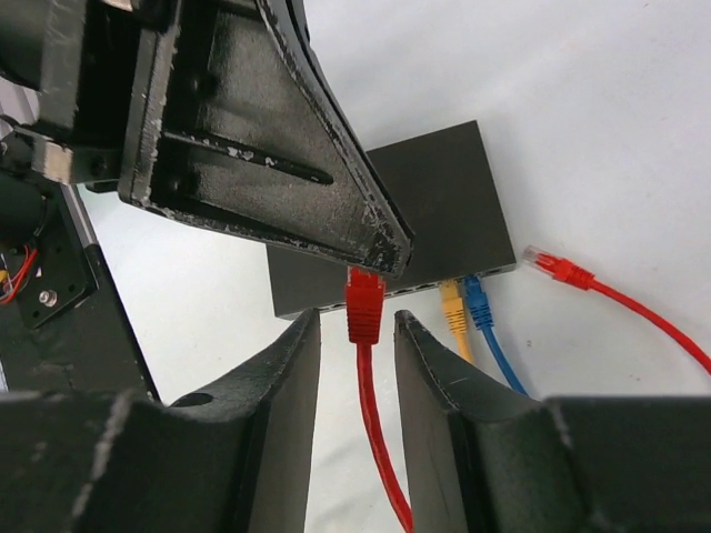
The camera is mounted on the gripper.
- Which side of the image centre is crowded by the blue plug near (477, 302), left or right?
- Right
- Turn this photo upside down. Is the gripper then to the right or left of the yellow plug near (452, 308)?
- Right
